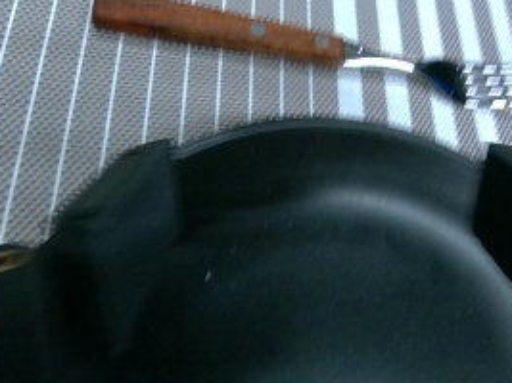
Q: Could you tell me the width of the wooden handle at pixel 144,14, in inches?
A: 0.5
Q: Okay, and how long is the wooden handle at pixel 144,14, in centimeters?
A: 9.8
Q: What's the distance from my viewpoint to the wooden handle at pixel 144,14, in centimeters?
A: 15.6
